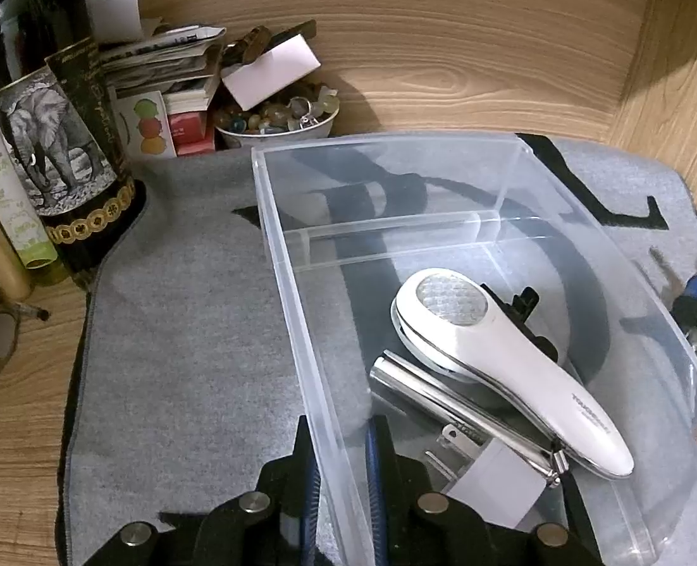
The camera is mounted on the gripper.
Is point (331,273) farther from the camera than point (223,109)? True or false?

false

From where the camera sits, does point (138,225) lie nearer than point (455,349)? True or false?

false

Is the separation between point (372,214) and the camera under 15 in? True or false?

true

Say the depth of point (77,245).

7.7 in

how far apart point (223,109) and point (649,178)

18.2 in

